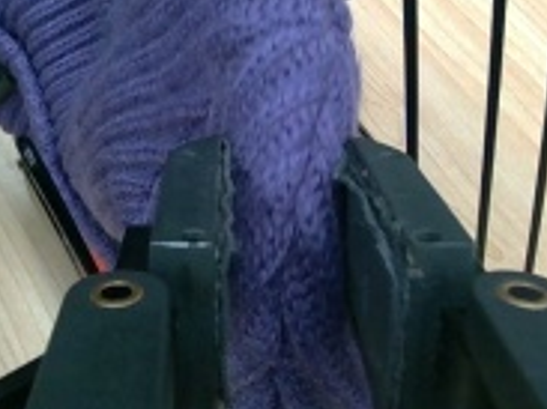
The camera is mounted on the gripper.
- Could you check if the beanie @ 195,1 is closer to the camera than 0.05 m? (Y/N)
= N
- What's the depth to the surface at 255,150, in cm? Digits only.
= 9.9
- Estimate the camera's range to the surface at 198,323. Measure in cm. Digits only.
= 7.6
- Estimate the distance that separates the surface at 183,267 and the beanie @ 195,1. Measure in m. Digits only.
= 0.069
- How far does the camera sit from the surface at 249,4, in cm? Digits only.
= 11.5
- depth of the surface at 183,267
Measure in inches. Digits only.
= 2.9
